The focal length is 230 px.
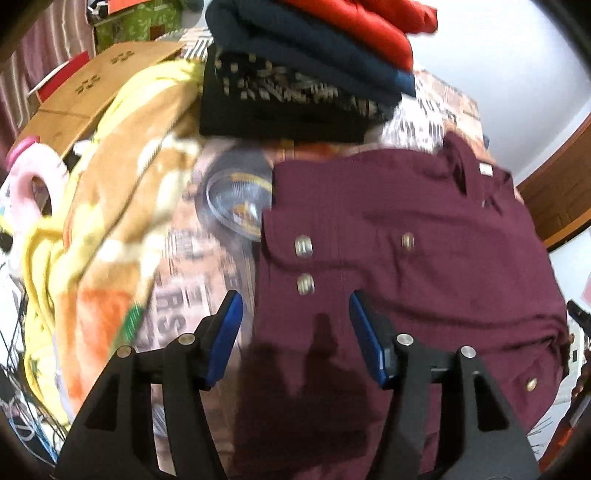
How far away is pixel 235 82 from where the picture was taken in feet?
0.640

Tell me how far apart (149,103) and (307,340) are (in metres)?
0.298

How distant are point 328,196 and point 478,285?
162mm

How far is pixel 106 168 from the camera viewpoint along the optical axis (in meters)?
0.167

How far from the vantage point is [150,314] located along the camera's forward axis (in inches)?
6.49

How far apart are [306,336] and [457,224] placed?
17.7 centimetres

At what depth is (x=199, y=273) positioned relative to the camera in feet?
0.635

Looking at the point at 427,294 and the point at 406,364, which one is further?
the point at 427,294

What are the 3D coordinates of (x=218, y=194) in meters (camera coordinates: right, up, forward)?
(-0.081, 0.046, 0.224)

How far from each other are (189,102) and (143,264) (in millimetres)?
196

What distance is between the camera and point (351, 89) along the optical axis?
206 mm

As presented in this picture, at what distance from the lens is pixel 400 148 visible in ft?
0.790

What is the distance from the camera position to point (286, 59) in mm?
167

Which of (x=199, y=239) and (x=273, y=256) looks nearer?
(x=273, y=256)

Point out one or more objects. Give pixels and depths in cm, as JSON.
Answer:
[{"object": "shirt", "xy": [425, 259], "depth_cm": 16.0}, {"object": "yellow-orange blanket", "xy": [111, 207], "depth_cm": 16.2}]

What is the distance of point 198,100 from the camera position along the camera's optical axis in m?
0.236

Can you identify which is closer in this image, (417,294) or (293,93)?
(417,294)

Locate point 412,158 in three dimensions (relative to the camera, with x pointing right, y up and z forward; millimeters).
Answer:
(140, 97, 235)
